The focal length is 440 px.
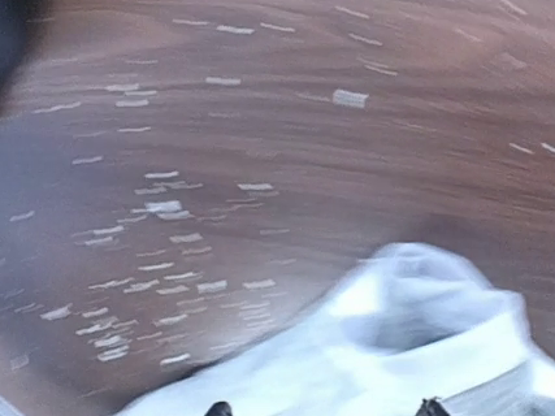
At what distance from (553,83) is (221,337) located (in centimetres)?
18.2

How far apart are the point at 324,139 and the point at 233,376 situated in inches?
4.50

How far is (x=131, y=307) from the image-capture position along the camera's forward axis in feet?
0.728

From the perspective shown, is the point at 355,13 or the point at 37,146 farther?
the point at 37,146

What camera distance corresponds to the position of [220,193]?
20.1 centimetres

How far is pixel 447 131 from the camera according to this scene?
163mm

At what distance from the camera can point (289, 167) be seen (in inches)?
7.42

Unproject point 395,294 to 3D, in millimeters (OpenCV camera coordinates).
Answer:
(44, 32, 158)

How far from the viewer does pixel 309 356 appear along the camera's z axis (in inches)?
6.94

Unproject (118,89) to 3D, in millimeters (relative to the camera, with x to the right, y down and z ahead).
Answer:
(-88, -64, 227)

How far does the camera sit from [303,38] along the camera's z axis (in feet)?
0.610

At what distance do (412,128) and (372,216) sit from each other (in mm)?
39

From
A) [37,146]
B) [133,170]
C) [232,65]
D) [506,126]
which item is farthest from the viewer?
[37,146]

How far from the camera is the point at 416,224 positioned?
0.168m

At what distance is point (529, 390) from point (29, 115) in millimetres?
314

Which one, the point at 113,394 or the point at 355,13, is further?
the point at 113,394

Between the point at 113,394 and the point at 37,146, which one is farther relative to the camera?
the point at 37,146

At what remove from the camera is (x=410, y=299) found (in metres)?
0.156

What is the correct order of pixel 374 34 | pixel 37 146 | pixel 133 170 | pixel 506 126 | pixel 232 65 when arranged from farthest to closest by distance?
pixel 37 146 → pixel 133 170 → pixel 232 65 → pixel 374 34 → pixel 506 126

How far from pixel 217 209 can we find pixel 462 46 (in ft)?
0.421

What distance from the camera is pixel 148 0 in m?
0.221

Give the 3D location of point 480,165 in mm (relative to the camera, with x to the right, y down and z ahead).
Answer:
(78, -16, 158)

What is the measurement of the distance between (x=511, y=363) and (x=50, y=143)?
0.882ft
